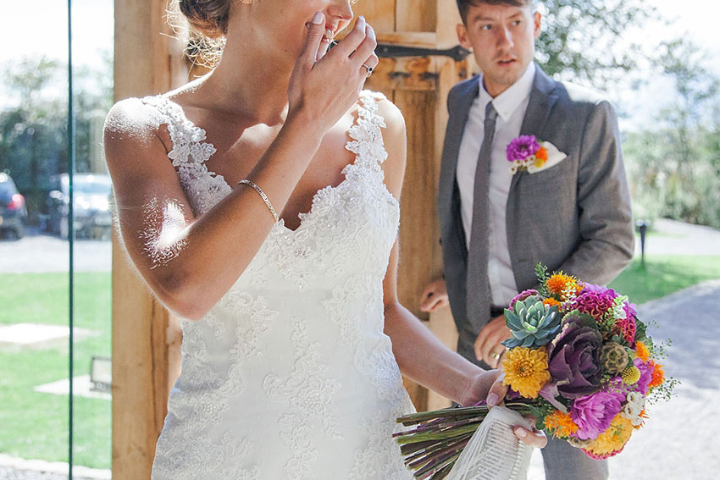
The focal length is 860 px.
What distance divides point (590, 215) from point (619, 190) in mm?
116

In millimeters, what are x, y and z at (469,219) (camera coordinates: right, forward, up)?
(357, 2793, 66)

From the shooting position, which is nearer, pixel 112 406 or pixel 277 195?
pixel 277 195

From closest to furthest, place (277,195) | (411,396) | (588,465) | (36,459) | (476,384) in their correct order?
(277,195)
(476,384)
(588,465)
(411,396)
(36,459)

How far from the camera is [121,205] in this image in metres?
1.33

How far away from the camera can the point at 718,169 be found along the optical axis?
12568mm

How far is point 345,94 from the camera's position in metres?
1.32

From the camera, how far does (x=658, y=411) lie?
7.25 m

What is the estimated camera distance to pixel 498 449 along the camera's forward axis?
1.43m

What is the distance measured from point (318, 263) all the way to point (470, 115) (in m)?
1.53

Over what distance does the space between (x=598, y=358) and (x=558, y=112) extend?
139 centimetres

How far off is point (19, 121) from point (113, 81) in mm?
2668

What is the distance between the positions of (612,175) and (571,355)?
1.32 metres

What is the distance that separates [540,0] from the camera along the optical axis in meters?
9.83

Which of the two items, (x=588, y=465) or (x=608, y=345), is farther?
(x=588, y=465)

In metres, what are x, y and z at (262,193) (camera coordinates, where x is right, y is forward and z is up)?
(-0.14, 1.23, 0.07)

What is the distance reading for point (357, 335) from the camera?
1494mm

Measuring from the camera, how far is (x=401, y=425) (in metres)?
1.51

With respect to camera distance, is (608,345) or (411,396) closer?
(608,345)

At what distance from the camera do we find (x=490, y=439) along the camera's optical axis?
1423mm

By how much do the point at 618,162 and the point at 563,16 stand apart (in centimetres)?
789

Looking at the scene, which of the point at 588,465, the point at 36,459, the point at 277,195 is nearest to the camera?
the point at 277,195

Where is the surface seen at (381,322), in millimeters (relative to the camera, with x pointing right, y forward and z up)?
(40, 1580, -150)
